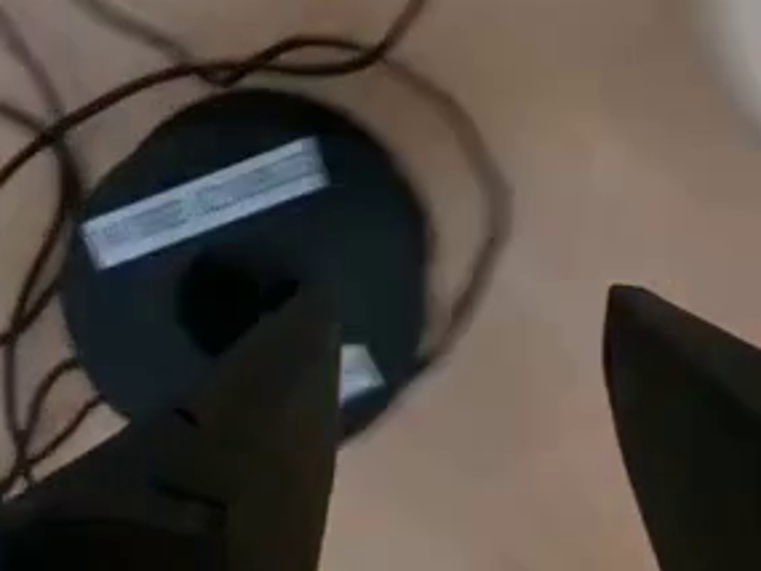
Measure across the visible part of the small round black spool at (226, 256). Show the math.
Real size ≈ 6.1 cm
Endpoints: (73, 244), (424, 273)
Apparent size = √((424 − 73)² + (273 − 244)²) = 352 px
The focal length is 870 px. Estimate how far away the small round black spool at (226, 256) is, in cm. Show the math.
Depth = focal length × real size ÷ apparent size = 870 × 6.1 ÷ 352 = 15.1 cm
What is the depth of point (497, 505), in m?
0.200
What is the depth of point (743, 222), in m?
0.183
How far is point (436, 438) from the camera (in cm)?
19.5
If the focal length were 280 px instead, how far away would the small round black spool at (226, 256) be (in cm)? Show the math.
Depth = focal length × real size ÷ apparent size = 280 × 6.1 ÷ 352 = 4.9 cm
